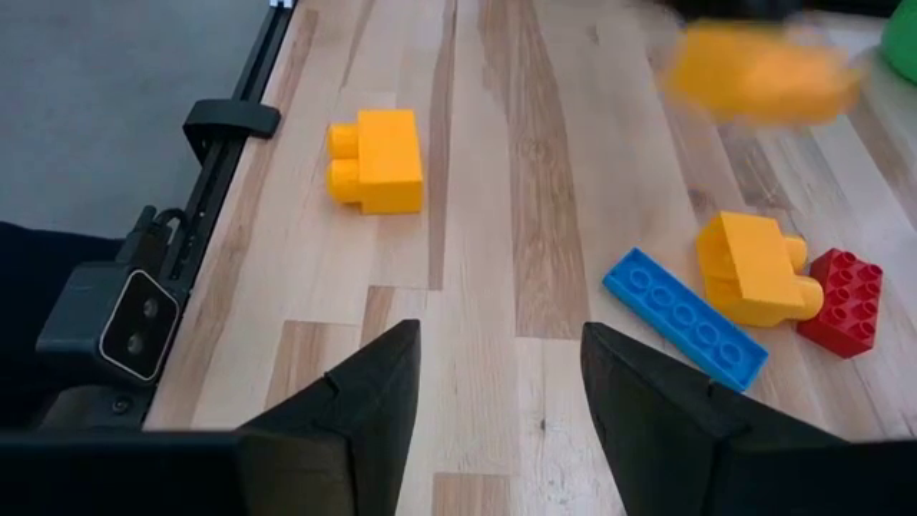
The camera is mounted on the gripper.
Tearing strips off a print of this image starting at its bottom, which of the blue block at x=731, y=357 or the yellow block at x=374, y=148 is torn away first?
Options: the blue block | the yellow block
the blue block
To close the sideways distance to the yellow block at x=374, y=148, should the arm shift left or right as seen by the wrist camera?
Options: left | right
left
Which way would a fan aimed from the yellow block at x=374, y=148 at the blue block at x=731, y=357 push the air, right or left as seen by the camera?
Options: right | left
right
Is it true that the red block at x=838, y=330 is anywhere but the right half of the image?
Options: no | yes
no
